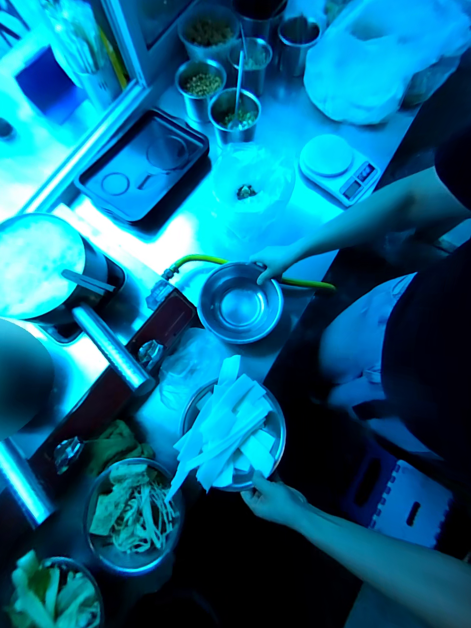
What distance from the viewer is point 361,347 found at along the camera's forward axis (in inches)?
20.92

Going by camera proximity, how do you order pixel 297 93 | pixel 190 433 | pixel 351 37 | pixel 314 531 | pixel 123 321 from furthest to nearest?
pixel 297 93 > pixel 351 37 > pixel 123 321 > pixel 190 433 > pixel 314 531

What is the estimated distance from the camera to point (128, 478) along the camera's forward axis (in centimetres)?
50.7

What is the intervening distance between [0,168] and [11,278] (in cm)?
75.7

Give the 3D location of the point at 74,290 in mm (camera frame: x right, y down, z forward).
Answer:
(-260, -38, 425)

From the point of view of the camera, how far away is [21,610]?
17.76 inches

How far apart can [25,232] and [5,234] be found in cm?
3.2

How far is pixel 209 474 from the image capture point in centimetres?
44.9

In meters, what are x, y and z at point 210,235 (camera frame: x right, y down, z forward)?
(-0.066, -0.209, 0.700)

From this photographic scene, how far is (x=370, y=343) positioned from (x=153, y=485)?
1.673ft

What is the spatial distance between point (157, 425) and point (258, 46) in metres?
1.04

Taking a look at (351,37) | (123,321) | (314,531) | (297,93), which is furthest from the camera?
(297,93)

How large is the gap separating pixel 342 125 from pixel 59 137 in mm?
932

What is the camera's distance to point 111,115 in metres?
0.76

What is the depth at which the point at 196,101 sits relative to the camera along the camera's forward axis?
2.325 ft

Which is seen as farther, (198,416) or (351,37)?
(351,37)

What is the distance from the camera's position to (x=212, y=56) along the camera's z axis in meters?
0.71

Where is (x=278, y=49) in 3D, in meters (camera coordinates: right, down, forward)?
(0.122, -0.758, 0.752)

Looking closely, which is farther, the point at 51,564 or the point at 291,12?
the point at 291,12

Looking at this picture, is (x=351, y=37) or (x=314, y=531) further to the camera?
(x=351, y=37)

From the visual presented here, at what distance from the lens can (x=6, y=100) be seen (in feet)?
2.71

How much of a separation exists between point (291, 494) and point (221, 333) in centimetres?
31.4

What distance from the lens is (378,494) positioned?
3.273ft
